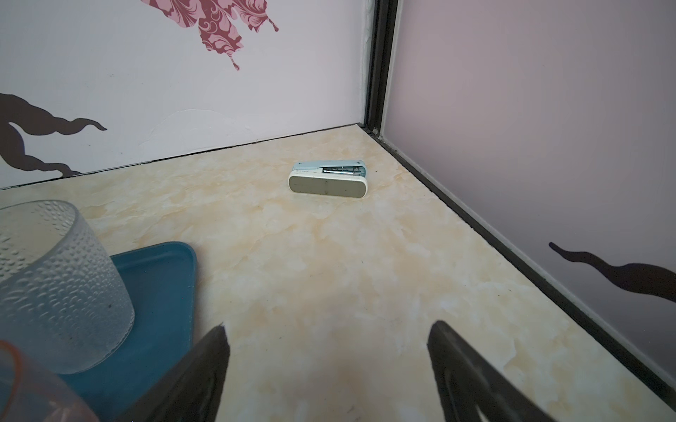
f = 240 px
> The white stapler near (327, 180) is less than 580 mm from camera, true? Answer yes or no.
Yes.
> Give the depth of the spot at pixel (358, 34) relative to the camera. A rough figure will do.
459 mm.
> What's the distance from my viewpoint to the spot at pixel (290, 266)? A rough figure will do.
248 mm.
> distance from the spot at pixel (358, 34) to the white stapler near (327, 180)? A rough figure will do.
318 mm.
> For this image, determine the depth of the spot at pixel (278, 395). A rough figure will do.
167 mm.
